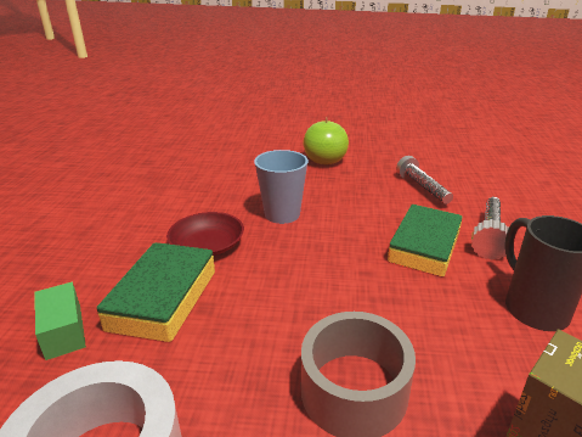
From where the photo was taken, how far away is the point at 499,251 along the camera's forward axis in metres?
0.55

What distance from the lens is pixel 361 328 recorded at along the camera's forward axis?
41.5cm

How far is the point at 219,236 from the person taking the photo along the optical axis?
604 millimetres

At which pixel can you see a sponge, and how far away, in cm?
(157, 292), 47.0 cm

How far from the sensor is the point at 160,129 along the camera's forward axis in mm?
949

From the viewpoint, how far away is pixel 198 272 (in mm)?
498

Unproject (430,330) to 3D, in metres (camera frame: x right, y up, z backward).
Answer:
(0.144, -0.115, -0.459)

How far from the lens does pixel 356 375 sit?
0.42 metres

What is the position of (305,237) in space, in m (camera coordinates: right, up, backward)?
(0.020, -0.026, -0.606)

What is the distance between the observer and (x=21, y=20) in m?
2.14

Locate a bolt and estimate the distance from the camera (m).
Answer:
[412, 172], 0.719 m

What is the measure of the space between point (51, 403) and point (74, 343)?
10.7 cm

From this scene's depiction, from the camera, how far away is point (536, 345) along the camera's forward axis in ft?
1.44

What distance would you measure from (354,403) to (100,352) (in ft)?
0.82

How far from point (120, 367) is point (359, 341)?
8.00 inches

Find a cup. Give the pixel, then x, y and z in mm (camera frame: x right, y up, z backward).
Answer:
[281, 184], at (-12, 44, -594)
